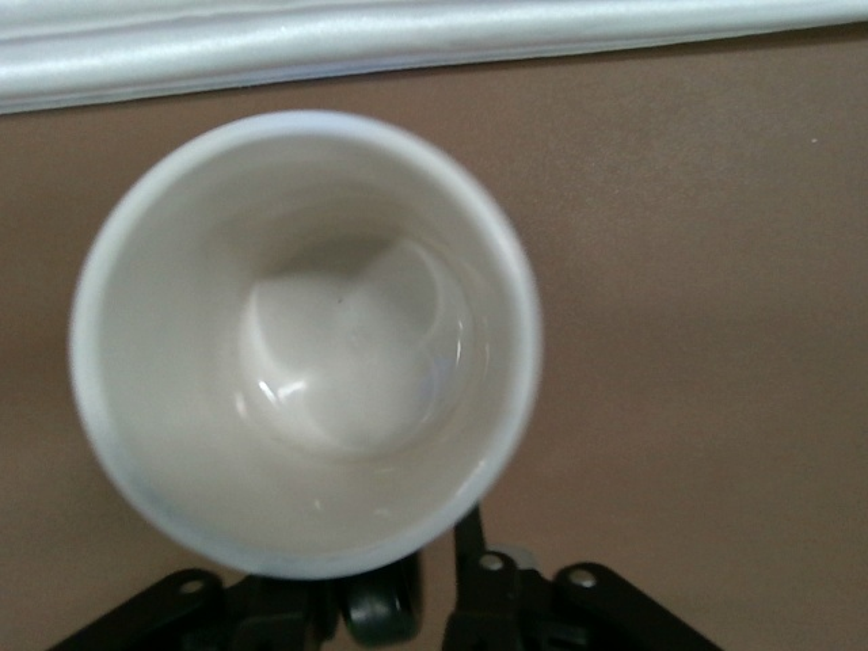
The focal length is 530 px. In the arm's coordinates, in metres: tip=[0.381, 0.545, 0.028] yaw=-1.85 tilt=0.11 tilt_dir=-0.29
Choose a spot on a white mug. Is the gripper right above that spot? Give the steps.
White mug: pixel (305, 345)
Spot straight below the gripper: (402, 518)
Error right in the picture ≈ -0.033 m
Error up in the picture ≈ 0.054 m
Picture right, in the arm's axes = (cos(yaw), sin(yaw)) = (cos(-1.85), sin(-1.85)) = (-0.276, -0.961)
Picture up, in the arm's axes = (-sin(yaw), cos(yaw)) = (0.961, -0.276)
Move = error right × picture right + error up × picture up = -0.033 × (-0.276, -0.961) + 0.054 × (0.961, -0.276) = (0.061, 0.017) m
Target = tip + move = (0.381, 0.545) + (0.061, 0.017) = (0.442, 0.562) m
Distance to move = √(0.061² + 0.017²) = 0.063 m
Lined up (within 0.02 m)? 0.063 ≥ 0.02, so no
